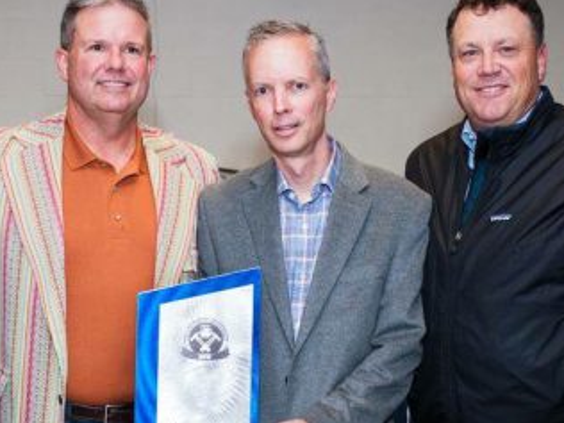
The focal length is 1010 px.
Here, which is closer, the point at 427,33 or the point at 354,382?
the point at 354,382

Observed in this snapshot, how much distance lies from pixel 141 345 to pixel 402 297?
1.61ft

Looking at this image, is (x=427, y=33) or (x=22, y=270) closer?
(x=22, y=270)

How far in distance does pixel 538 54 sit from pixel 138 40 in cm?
83

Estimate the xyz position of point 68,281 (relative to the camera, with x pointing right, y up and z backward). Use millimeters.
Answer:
(-427, -139, -1993)

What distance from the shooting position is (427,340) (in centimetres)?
204

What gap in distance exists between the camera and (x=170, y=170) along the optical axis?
2156 mm

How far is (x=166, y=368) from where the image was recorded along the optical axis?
70.5 inches

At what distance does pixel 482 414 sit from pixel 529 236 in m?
0.36

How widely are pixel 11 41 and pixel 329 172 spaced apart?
406 centimetres

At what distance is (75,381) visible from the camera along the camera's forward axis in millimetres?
1976

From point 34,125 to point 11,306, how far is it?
1.30 feet

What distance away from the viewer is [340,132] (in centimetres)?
583

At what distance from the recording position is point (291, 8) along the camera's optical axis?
5777 millimetres

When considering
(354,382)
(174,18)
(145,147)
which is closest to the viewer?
(354,382)

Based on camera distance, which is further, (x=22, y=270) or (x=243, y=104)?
(x=243, y=104)

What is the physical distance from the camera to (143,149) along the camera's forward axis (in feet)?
7.18

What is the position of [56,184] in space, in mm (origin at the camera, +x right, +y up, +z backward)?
(-455, 54, -2014)

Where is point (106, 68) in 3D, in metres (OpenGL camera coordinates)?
(-0.35, 0.29, -2.03)

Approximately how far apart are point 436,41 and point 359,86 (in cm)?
50

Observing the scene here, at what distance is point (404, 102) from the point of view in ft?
19.2

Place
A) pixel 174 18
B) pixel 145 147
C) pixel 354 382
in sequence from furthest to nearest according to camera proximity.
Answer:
pixel 174 18 → pixel 145 147 → pixel 354 382

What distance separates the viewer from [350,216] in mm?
1894
